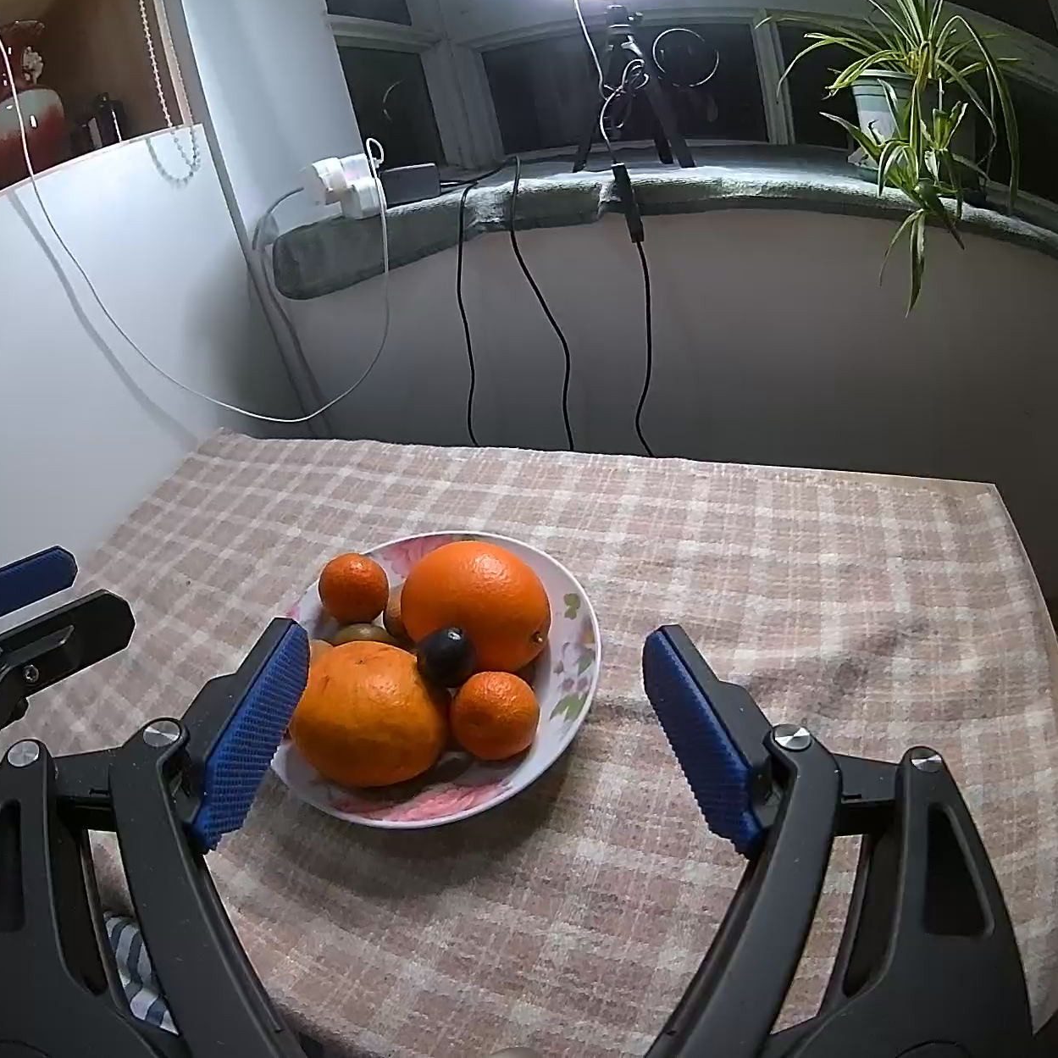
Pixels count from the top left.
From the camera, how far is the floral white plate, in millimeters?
Roughly 240 mm from the viewpoint.
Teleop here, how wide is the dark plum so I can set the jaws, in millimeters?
Somewhere near 24 mm.
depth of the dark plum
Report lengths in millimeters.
207 mm from the camera.
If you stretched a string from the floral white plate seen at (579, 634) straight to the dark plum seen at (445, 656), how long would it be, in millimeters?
Looks like 71 mm.
